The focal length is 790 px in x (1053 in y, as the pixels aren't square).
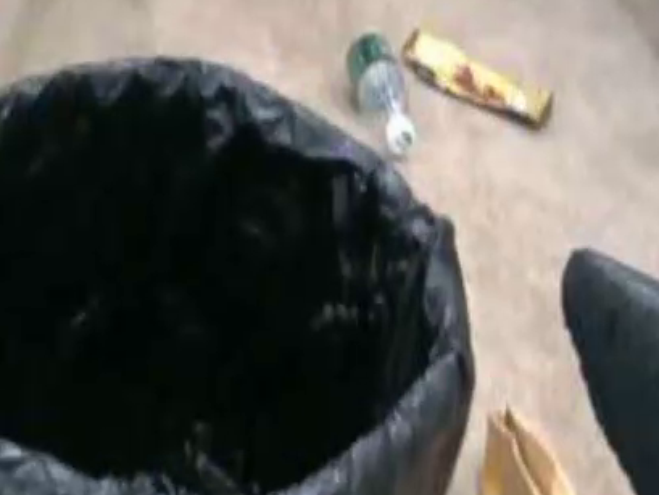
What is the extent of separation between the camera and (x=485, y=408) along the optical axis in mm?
726

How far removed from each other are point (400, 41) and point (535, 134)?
241 millimetres

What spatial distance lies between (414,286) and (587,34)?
111.2 centimetres

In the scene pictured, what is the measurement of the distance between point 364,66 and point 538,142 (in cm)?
24.1

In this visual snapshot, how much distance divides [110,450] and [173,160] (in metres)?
0.156

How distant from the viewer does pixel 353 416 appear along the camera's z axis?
414 mm

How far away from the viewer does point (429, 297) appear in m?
0.338

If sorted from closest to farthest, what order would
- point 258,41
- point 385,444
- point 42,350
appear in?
point 385,444
point 42,350
point 258,41

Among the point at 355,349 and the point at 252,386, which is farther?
the point at 252,386

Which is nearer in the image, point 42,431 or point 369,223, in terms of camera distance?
point 369,223

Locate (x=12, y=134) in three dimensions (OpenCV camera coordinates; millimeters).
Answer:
(-159, -43, 376)

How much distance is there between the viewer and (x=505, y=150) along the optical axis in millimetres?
1051

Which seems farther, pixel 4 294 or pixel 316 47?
pixel 316 47

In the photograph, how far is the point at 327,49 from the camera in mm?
1158

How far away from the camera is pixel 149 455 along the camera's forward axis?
1.648ft

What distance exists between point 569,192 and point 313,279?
2.151 ft

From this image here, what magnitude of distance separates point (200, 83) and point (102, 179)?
0.221 ft

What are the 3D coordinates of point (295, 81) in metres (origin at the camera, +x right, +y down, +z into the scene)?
(-0.050, -0.169, 1.080)

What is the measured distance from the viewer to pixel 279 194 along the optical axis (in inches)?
16.77

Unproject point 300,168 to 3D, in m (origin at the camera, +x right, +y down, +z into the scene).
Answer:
(-0.017, -0.031, 0.417)

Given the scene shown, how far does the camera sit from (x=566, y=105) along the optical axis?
1170 millimetres

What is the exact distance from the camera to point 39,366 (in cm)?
44.1

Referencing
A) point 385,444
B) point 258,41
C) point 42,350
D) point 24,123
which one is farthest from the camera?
point 258,41
